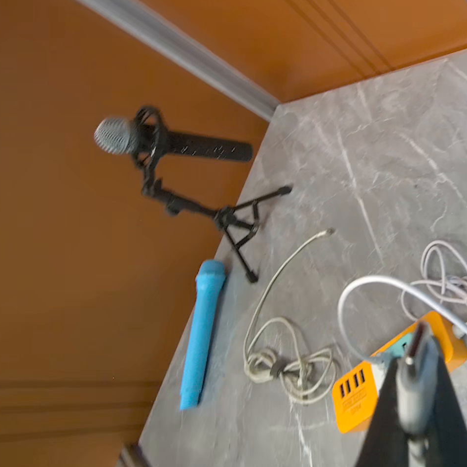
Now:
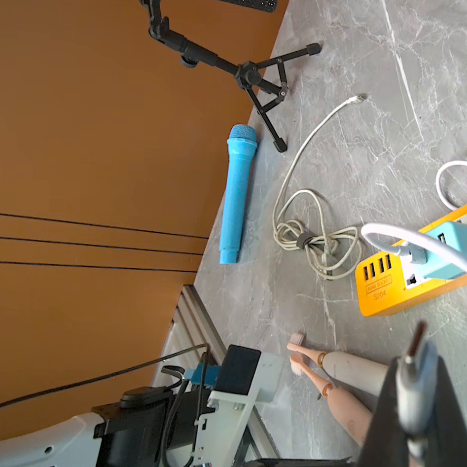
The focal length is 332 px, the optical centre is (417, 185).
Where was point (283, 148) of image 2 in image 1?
[253, 279]
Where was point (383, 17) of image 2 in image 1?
[345, 167]
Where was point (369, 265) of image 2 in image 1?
[344, 382]
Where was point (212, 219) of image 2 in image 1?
[167, 361]
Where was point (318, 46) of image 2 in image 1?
[289, 188]
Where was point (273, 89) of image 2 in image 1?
[247, 226]
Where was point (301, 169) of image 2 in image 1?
[273, 298]
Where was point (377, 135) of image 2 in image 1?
[344, 263]
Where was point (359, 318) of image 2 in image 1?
[336, 439]
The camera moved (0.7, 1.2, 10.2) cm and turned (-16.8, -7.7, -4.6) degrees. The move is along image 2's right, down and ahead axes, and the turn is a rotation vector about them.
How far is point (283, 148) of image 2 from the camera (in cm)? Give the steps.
Same point in image 1: (253, 279)
Lens distortion: small, but non-square pixels can throw off triangulation
Depth: about 54.8 cm
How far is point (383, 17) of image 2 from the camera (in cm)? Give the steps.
Same point in image 1: (345, 167)
Lens distortion: small, but non-square pixels can throw off triangulation
Depth: about 45.9 cm
